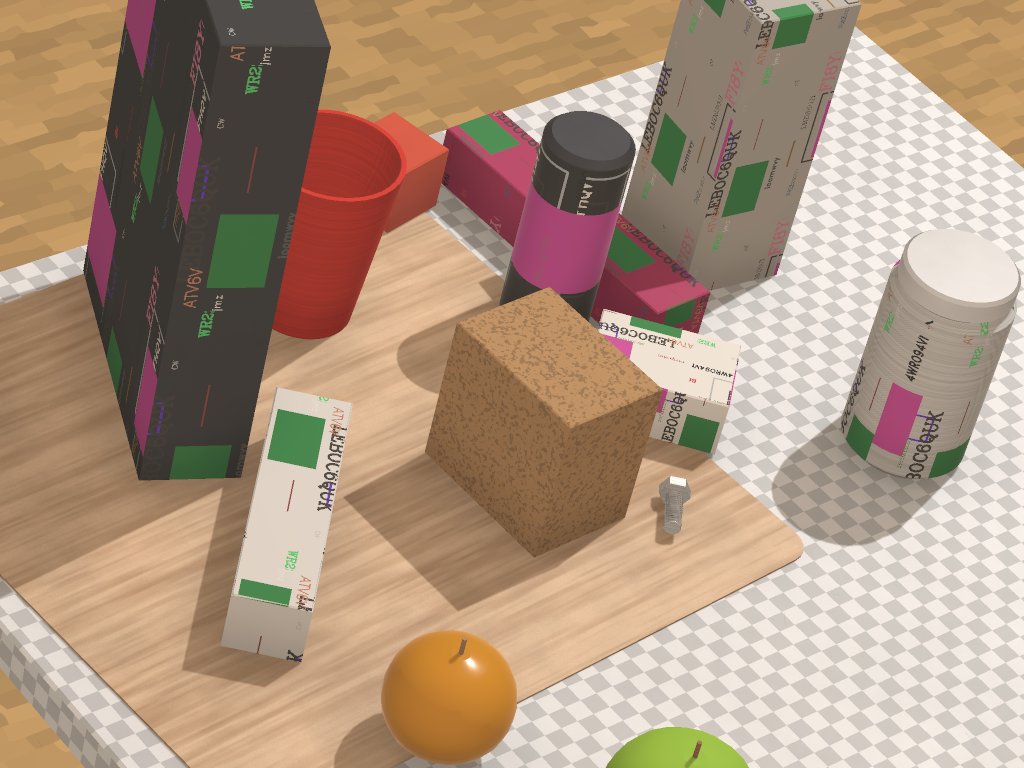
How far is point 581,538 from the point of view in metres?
2.116

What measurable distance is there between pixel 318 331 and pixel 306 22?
310mm

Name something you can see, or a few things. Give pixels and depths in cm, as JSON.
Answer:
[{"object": "jar", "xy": [931, 354], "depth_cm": 214.7}, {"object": "can", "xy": [571, 209], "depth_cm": 217.1}]

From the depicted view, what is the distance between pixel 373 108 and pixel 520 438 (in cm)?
173.6

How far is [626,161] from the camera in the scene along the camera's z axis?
2.163 metres

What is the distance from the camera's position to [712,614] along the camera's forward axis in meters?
2.093

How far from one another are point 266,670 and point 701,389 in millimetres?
329

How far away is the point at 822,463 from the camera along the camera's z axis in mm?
2208

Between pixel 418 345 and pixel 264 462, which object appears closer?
pixel 264 462

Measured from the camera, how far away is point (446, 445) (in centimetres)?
212.5

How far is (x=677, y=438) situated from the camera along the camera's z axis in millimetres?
2189

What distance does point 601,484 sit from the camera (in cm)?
209.5

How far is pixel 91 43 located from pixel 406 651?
1.910 metres

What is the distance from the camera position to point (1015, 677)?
2.104 m

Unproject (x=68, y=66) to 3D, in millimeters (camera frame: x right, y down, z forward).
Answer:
(-426, -305, 3729)

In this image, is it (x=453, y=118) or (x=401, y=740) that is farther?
(x=453, y=118)

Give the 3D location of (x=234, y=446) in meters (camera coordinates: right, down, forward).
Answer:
(-0.149, 0.034, 2.080)

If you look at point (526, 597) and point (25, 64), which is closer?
point (526, 597)
